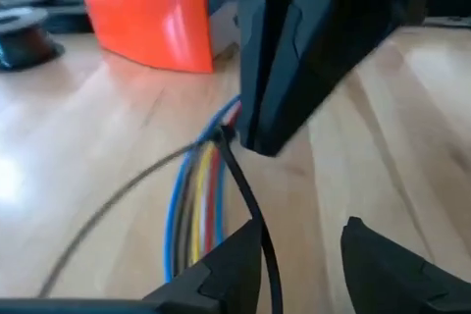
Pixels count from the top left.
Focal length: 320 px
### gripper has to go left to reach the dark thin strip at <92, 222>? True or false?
True.

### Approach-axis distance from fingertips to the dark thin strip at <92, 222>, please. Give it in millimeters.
35 mm.

